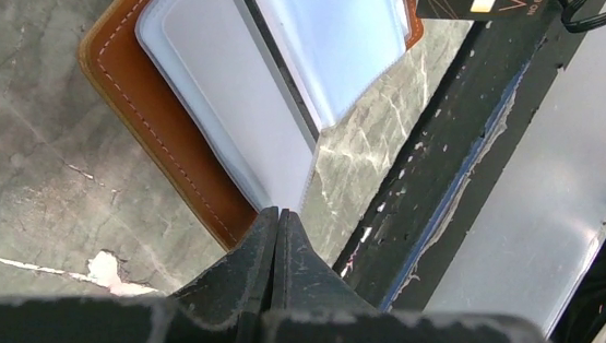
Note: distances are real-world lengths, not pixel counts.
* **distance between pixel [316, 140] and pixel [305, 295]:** 4.7 in
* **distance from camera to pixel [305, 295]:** 3.2 in
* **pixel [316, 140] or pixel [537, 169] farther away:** pixel [537, 169]
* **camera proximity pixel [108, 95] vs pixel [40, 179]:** pixel [108, 95]
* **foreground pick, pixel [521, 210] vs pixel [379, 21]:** pixel [379, 21]
